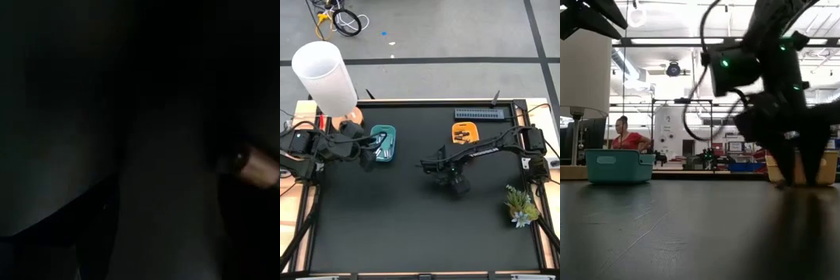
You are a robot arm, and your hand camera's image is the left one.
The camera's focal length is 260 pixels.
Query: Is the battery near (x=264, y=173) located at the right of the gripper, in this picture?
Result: Yes
